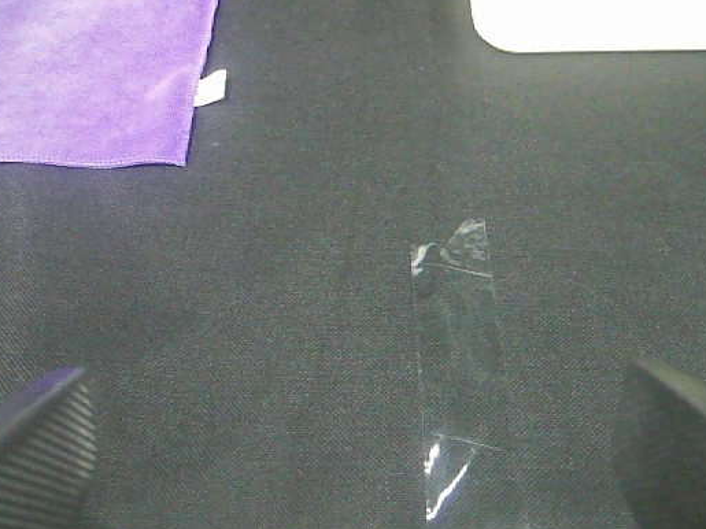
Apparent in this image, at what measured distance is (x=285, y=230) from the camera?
38.3cm

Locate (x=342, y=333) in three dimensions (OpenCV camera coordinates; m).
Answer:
(-0.006, 0.035, 0.350)

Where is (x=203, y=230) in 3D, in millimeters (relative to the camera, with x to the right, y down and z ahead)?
(-84, -19, 384)

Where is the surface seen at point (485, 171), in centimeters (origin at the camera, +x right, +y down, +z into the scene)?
(7.9, -5.5, 40.4)

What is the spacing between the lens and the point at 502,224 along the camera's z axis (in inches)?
15.14

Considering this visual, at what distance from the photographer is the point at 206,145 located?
41.8 cm

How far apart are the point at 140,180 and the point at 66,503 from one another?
31.7 cm

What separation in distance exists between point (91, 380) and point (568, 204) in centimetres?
27.1

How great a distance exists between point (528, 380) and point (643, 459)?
22.9 cm

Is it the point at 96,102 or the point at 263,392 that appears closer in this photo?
the point at 263,392

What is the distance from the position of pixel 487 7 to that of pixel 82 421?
0.438 meters

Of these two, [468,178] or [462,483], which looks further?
[468,178]

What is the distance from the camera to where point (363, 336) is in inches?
13.74

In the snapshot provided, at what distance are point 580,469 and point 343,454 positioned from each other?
0.107m

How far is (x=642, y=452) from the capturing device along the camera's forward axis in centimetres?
11.3

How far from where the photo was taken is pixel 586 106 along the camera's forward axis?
0.431 metres

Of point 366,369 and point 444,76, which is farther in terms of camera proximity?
point 444,76

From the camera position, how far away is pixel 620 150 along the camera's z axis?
16.22 inches

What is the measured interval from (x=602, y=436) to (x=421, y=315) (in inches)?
3.97

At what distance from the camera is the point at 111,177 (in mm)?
406

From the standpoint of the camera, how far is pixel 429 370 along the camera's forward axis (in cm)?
33.9
